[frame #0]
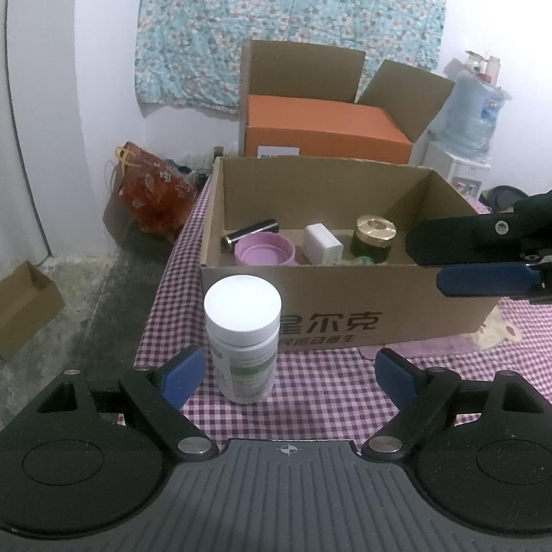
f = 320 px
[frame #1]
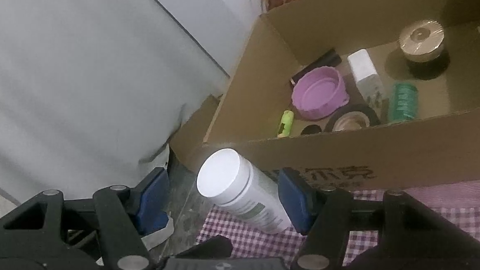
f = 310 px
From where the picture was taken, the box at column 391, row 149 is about 19.8cm away.
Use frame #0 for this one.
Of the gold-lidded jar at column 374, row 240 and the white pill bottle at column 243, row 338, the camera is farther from the gold-lidded jar.
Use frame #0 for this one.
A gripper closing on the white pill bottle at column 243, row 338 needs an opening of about 4.7cm.
